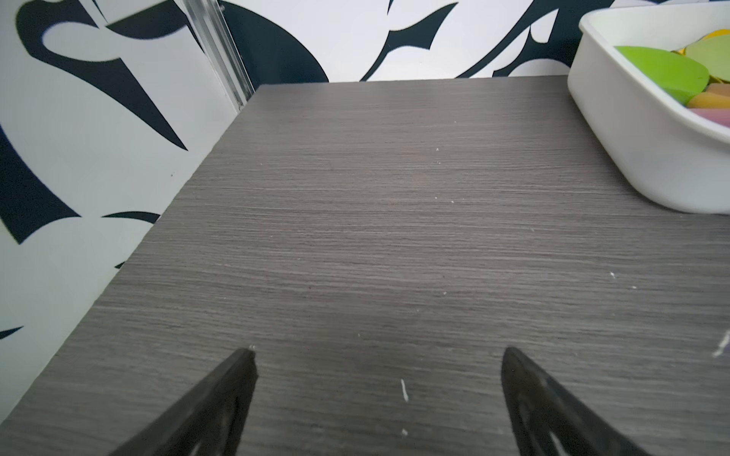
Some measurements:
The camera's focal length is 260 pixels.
(1) Tell me how far into the scene the point at (592, 245) sits, measured from the camera.
Solution: around 19.0 cm
(2) What's the length of the vector from the point at (592, 245) to the point at (88, 100)?
Solution: around 47.5 cm
(3) distance camera the point at (88, 100)
Solution: around 25.7 cm
(4) How far from the point at (332, 320) is the point at (342, 262)?
Solution: around 4.2 cm
(5) Depth reading at the point at (657, 141)?
Solution: around 17.8 cm
(6) At what distance from the camera does the point at (332, 320) appear?
Solution: around 17.1 cm
